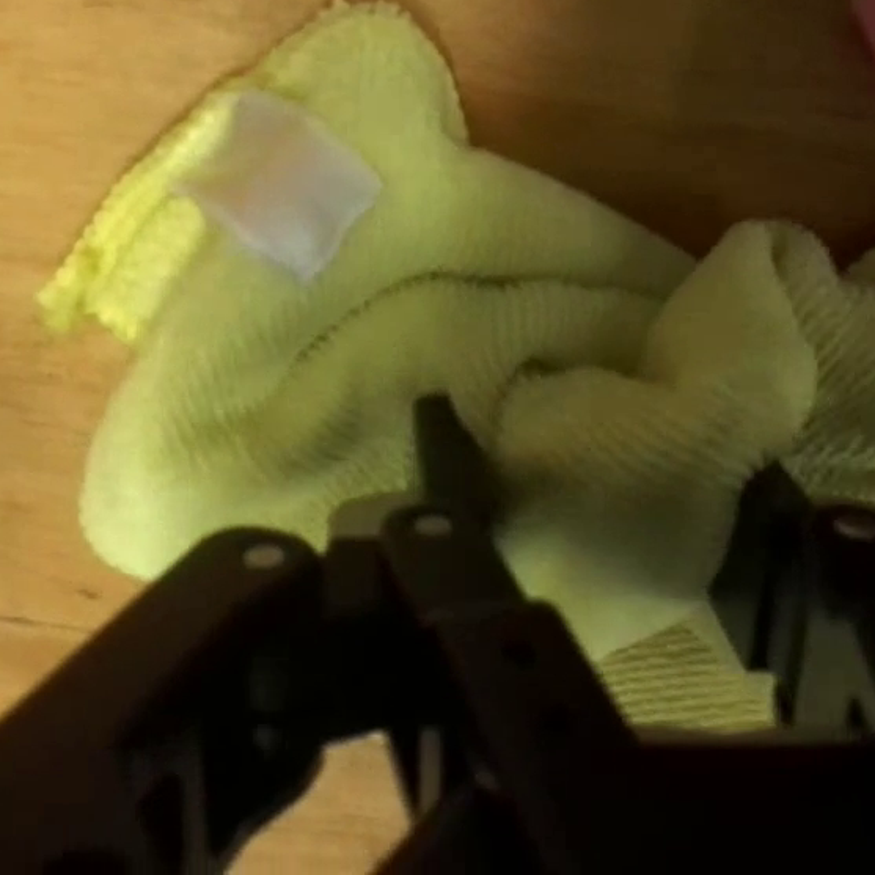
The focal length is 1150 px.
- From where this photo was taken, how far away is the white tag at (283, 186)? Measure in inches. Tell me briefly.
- The white tag at (283, 186) has a depth from the camera of 6.3 in.
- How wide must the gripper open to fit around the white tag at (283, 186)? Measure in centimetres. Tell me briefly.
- The real-world width of the white tag at (283, 186) is close to 2.2 cm.
